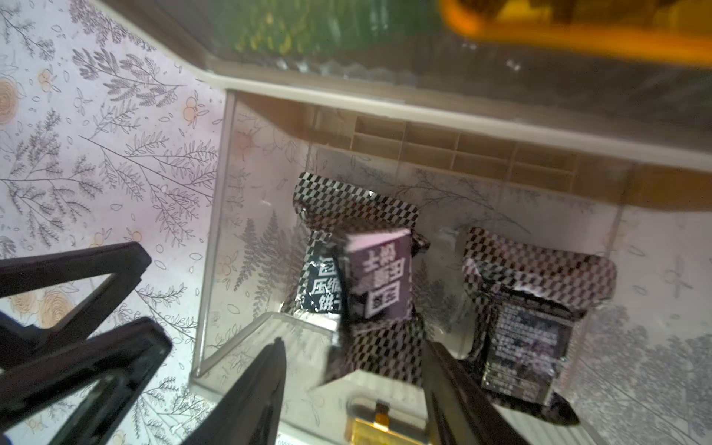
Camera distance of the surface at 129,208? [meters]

The surface at 129,208 sits about 0.195 m away.

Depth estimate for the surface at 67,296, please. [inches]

Roughly 8.1 in.

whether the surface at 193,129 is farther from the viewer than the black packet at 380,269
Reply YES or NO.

YES

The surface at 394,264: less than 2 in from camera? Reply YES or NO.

NO

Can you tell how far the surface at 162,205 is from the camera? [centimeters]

The surface at 162,205 sits about 18.9 cm away.

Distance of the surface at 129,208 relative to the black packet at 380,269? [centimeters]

Best guess: 20.5 cm.

